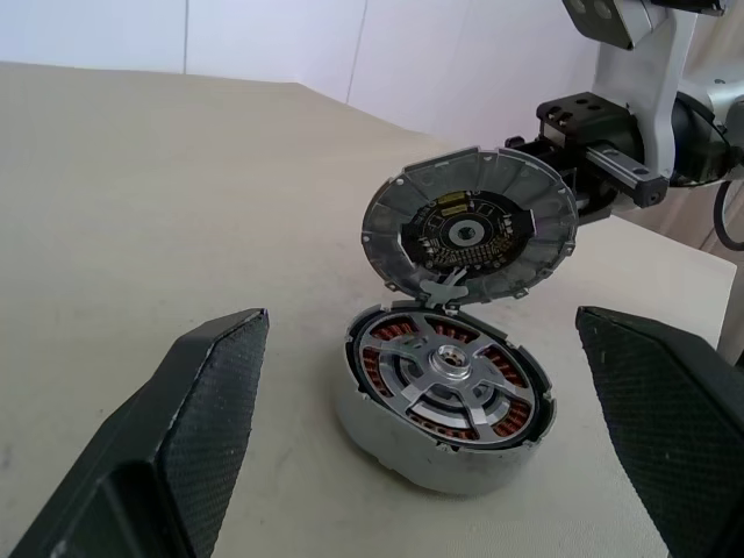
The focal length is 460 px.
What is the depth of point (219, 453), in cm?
7.4
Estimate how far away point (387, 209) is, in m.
0.178
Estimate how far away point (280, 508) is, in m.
0.154
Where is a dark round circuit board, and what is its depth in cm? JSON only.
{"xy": [479, 231], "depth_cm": 18.2}
